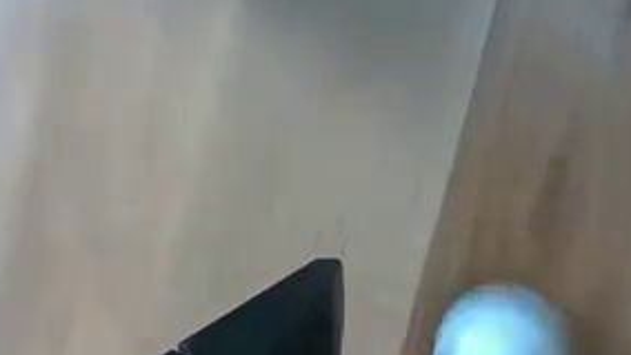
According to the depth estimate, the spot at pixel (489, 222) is 12 cm from the camera.
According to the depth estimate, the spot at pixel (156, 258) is 13 cm from the camera.
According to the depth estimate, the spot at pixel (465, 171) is 12 cm from the camera.
